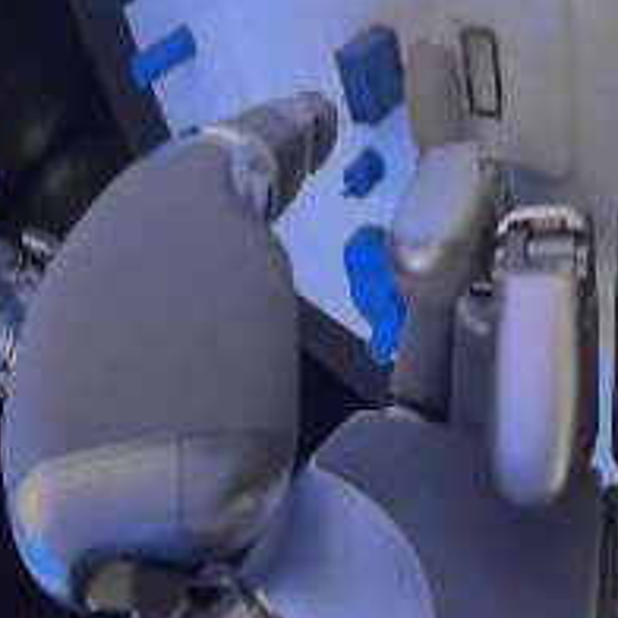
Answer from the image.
In this picture, how far from the camera is the spot at pixel 474,55? Give it in cm. Number only. Answer: 10.6
In this picture, how far from the camera is the spot at pixel 572,89? Give it in cm. Number only. Answer: 9.4
In this picture, how far from the camera is the spot at pixel 225,29? Give it in cm. Number only. Answer: 20.1
In this picture, how far from the camera is the spot at pixel 452,1? Give it in cm. Number only. Answer: 10.3
In this picture, how far from the camera is the spot at pixel 253,89? Give it in cm. Number only. Answer: 21.3
In this picture, how far from the camera is the spot at pixel 572,174? Give it in cm. Number only. Answer: 11.0
the depth at the spot at pixel 449,36? Give it in cm. Number only. Answer: 10.9
